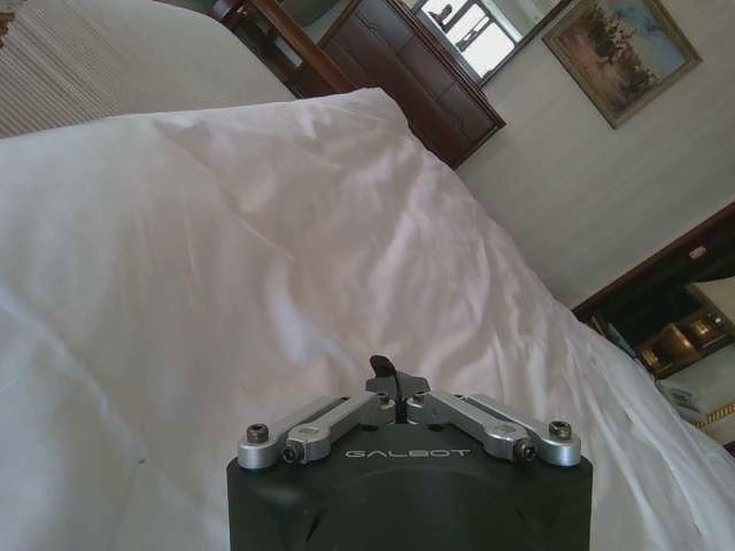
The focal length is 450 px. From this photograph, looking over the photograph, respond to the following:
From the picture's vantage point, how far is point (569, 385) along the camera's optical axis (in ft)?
2.77

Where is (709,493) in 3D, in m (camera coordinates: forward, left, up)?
(0.911, -0.686, -0.429)

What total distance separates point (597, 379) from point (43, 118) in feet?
4.09

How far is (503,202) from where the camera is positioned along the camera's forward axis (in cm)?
337.3

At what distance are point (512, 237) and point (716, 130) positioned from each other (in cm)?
145.0

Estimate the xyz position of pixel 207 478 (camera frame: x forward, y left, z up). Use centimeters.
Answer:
(21.2, 7.7, -9.3)

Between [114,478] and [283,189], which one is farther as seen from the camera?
[283,189]

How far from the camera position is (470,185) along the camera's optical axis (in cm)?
335.6

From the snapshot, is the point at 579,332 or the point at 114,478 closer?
the point at 114,478

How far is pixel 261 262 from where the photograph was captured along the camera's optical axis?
1.099ft

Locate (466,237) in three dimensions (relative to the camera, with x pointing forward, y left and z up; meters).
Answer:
(0.952, -0.203, 0.093)

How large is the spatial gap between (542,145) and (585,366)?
95.95 inches

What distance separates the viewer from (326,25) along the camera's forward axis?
283.5 centimetres

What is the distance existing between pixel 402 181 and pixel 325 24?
244.2cm

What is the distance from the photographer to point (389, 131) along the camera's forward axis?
107.9 centimetres

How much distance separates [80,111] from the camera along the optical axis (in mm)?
588

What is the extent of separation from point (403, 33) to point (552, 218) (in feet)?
5.57

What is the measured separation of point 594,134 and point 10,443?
354.2cm

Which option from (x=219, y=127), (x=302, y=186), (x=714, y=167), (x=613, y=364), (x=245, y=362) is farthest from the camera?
(x=714, y=167)

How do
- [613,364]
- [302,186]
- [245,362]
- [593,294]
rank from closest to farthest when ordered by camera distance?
[245,362] < [302,186] < [613,364] < [593,294]

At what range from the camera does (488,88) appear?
10.088ft

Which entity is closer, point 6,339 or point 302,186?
point 6,339

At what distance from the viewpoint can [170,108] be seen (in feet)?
2.50
